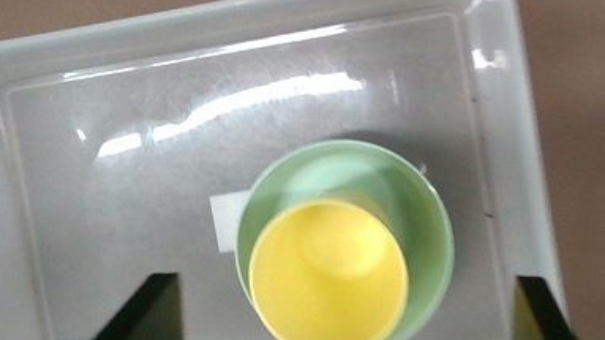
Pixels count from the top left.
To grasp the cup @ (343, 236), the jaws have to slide left.
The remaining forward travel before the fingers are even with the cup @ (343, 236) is 15.4 cm.
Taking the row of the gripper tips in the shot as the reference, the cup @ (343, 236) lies above it.
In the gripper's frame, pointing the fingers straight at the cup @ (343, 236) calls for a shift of 1.2 cm to the left and 3.0 cm down.
